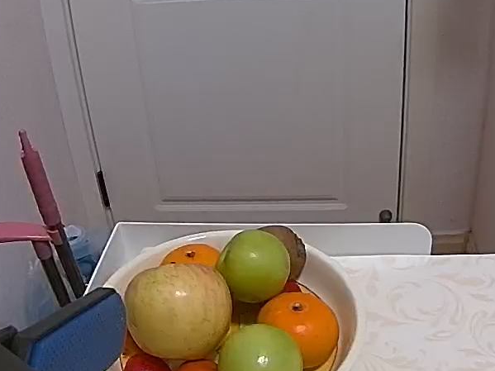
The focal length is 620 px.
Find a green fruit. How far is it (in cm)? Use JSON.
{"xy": [259, 364], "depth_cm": 34.2}
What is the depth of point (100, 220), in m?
1.555
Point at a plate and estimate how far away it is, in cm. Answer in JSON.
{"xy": [324, 278], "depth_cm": 47.0}
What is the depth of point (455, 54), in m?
1.337
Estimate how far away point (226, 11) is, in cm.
129.9
